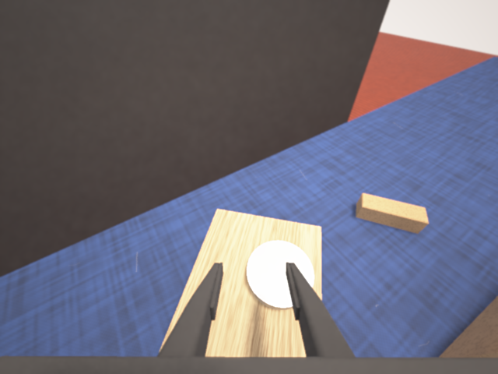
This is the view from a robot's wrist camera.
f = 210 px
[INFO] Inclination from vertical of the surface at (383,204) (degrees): 90
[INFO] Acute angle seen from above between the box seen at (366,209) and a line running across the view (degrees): 21
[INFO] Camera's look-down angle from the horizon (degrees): 47
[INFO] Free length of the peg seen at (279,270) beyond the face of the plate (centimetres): 0.6
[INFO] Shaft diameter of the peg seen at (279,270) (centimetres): 4.4
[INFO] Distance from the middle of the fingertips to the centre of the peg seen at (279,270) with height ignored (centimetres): 2.3
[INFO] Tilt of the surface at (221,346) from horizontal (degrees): 0
